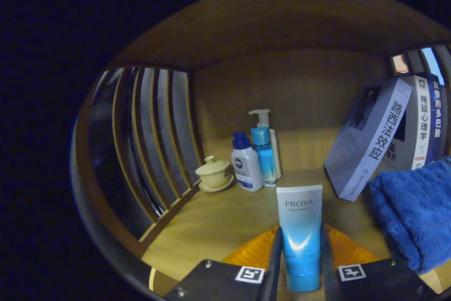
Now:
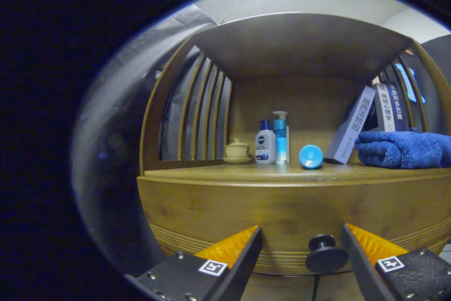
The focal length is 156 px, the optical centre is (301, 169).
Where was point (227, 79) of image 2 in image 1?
[180, 74]
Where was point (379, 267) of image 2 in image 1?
on the gripper
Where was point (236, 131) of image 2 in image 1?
[207, 137]
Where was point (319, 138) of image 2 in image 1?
[318, 139]
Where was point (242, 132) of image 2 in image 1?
[214, 139]
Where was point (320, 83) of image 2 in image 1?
[317, 57]
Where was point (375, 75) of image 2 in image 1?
[402, 52]
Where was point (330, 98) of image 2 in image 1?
[333, 79]
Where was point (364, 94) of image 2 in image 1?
[396, 95]
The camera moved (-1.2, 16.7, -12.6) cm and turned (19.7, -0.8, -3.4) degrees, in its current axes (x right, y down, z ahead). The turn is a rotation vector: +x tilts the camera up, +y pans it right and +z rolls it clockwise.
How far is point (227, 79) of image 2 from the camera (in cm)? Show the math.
Same point in image 1: (180, 74)
Lens distortion: too large to triangulate
Estimated depth ≈ 42.2 cm
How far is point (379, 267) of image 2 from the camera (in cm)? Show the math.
Same point in image 1: it moves with the camera, so can't triangulate
Estimated depth ≈ 6.3 cm
